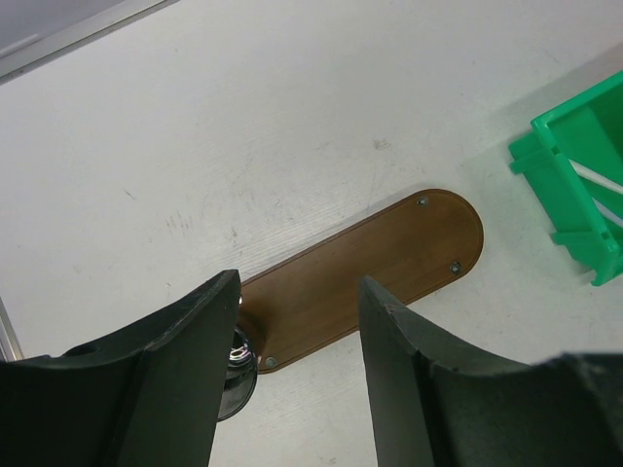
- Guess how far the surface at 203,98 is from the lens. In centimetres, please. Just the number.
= 44.4
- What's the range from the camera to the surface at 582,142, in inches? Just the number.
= 16.4
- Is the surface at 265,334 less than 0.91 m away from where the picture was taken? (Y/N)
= Y
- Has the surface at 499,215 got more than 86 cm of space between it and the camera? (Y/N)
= N
